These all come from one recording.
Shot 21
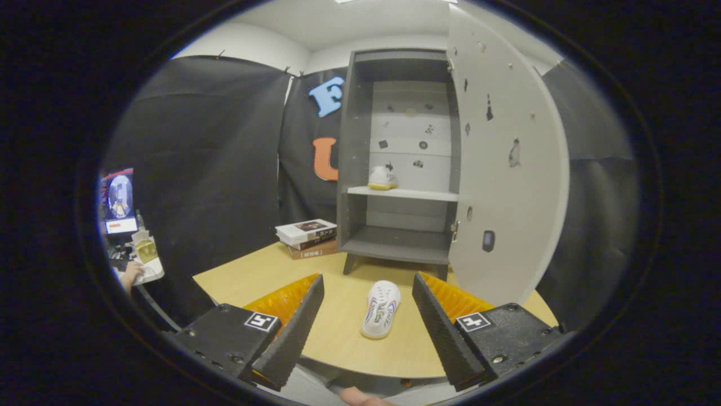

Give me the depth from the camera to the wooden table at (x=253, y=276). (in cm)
54.2cm
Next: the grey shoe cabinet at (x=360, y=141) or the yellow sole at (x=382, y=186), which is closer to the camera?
The yellow sole
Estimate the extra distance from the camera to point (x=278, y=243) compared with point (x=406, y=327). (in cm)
53.4cm
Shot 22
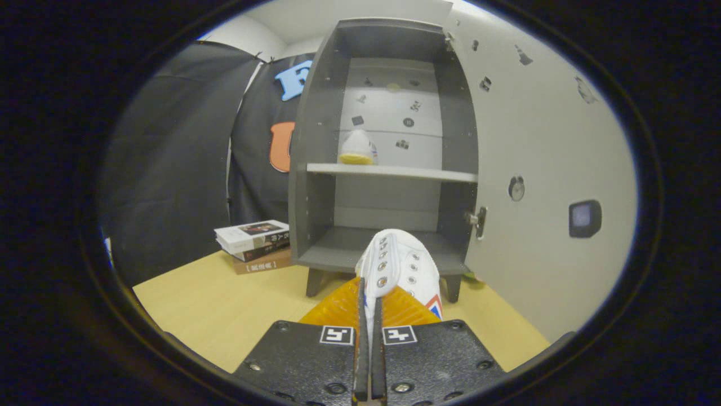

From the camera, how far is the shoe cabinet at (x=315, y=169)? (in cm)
34.2cm
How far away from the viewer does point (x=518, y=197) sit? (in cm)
18.7cm
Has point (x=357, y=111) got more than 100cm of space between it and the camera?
No
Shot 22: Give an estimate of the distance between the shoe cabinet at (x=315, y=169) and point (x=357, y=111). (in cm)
36.2cm
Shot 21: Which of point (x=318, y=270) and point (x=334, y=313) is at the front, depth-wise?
Point (x=334, y=313)
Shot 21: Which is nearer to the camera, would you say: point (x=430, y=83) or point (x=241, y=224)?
Point (x=430, y=83)
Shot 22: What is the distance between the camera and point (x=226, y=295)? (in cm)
32.2cm
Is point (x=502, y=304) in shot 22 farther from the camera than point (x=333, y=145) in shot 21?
No
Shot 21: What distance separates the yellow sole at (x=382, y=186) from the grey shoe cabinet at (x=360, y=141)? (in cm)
25.1cm
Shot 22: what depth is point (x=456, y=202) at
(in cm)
43.1cm
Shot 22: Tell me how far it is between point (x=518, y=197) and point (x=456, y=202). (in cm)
24.5cm
